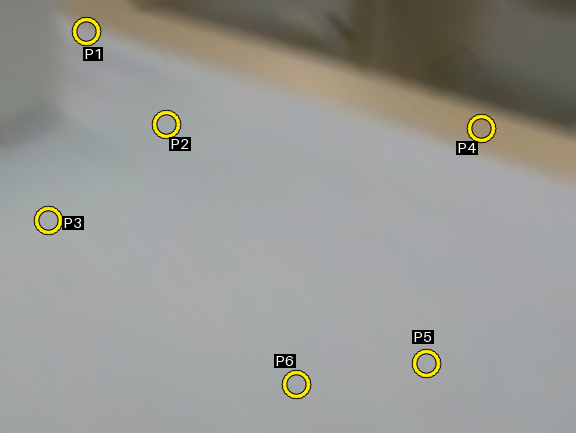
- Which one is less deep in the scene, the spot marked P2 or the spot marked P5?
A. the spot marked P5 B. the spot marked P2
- A. the spot marked P5
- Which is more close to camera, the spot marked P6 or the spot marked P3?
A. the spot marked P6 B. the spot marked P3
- A. the spot marked P6
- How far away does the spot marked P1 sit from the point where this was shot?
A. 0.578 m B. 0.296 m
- A. 0.578 m
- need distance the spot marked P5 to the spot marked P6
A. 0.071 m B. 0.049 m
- B. 0.049 m
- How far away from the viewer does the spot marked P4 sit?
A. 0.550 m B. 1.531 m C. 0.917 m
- A. 0.550 m
